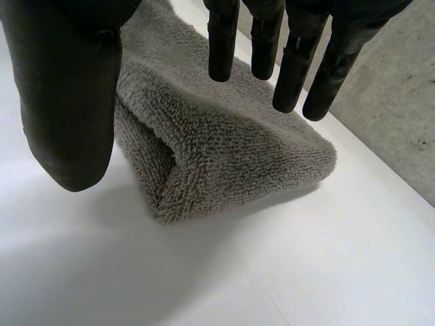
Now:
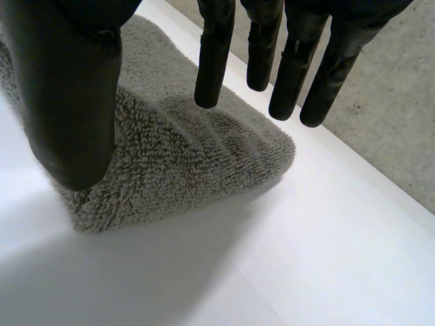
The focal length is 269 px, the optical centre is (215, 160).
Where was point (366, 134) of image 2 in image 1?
[430, 173]
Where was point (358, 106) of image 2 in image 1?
[424, 142]
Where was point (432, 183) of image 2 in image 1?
out of view
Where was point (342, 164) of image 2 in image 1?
[400, 204]
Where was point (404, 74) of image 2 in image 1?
out of view
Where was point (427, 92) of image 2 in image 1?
out of view
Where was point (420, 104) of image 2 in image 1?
out of view
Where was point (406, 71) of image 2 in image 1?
out of view
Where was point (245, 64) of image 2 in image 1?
hidden
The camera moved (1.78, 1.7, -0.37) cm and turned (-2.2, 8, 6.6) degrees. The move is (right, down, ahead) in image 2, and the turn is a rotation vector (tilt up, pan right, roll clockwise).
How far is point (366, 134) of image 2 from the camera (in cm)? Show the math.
Match in image 1: (430, 173)
Lens distortion: small
Without the rotation = (430, 173) rotated by (2.2, -8, -6.6) degrees = (374, 141)
Shift in x = 374 - 366 = 8 px, too small to triangulate
Depth ≈ 58.5 cm
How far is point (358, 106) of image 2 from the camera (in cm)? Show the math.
Match in image 1: (424, 142)
Lens distortion: small
Without the rotation = (424, 142) rotated by (2.2, -8, -6.6) degrees = (367, 114)
Shift in x = 367 - 358 = 9 px, too small to triangulate
Depth ≈ 58.2 cm
